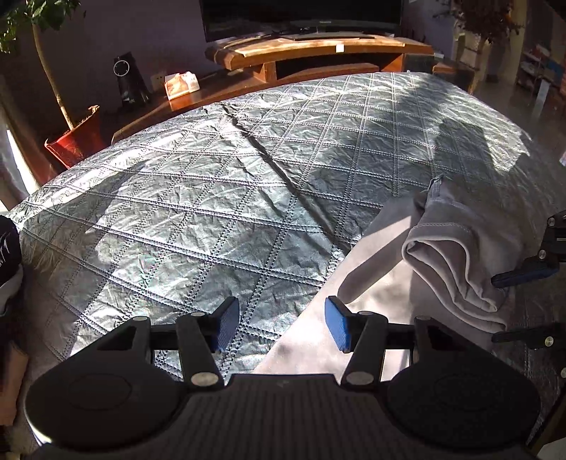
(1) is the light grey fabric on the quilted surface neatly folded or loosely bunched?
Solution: Part of it lies flat, but the right end is loosely bunched up.
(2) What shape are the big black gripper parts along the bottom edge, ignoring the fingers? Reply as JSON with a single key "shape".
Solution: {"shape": "rounded"}
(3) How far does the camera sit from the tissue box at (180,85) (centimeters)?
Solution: ~82.7 cm
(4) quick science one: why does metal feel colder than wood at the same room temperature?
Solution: Metal conducts heat away from your skin faster than wood does.
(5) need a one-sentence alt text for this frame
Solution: A robot gripper with blue-tipped fingers reaches over light grey fabric on a sunlit quilted surface, with a plant and a TV in the background.
